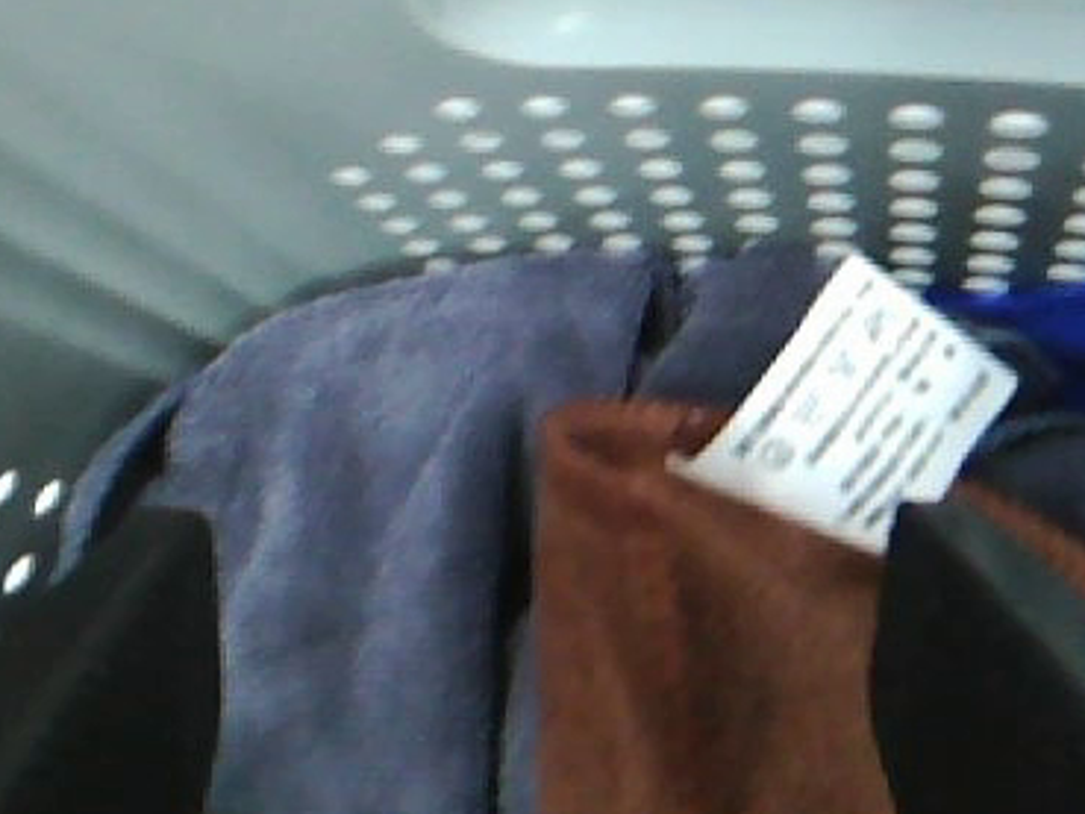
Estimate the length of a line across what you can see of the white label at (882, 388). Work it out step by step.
Physical span ~ 3.0 cm
Edges: (780, 515), (942, 316)
Span in the image = sqrt((942 - 780)**2 + (515 - 316)**2) = 257 px
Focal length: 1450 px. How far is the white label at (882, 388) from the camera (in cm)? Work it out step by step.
Depth = focal length * physical span / span in the image = 1450 * 3.0 / 257 = 16.9 cm
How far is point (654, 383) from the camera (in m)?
0.190
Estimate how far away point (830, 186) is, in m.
0.175
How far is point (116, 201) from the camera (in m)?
0.179
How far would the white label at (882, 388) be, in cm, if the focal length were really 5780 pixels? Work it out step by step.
Depth = focal length * physical span / span in the image = 5780 * 3.0 / 257 = 67.5 cm
